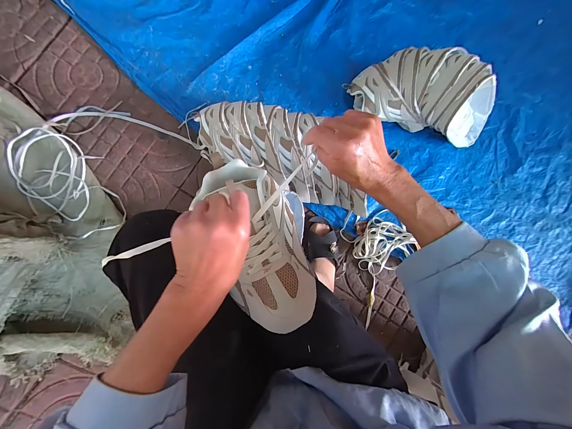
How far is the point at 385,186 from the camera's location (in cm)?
27.3

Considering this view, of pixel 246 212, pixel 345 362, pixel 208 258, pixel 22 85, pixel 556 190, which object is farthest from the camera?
pixel 556 190

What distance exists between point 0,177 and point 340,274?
2.925 feet

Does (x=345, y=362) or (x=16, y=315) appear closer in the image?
(x=345, y=362)

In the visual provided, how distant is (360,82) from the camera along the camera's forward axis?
2.166ft

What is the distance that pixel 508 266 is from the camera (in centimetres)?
24.5

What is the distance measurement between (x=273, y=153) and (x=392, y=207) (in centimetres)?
35.7

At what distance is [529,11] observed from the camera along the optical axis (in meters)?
0.817

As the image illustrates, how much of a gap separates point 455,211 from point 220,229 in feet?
2.551

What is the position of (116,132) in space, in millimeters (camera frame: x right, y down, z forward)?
(-470, -228, 679)

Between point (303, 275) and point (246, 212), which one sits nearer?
point (246, 212)

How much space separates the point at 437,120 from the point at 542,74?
0.499 meters

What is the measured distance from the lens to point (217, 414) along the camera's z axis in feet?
1.005

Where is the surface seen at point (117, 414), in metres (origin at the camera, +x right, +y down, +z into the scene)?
(-0.130, 0.155, 0.189)

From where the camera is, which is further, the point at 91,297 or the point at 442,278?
the point at 91,297

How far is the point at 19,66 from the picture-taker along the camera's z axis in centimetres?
66.5

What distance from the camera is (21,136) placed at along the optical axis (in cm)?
61.0

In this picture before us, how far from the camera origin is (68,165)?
2.042ft

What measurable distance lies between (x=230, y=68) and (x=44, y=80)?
504mm

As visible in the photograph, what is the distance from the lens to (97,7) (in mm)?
687

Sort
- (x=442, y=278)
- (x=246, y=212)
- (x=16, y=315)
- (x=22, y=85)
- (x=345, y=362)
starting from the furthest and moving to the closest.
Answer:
(x=22, y=85)
(x=16, y=315)
(x=345, y=362)
(x=442, y=278)
(x=246, y=212)

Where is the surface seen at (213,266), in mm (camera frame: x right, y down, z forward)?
(-64, 47, 219)

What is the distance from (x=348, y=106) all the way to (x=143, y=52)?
0.609 m
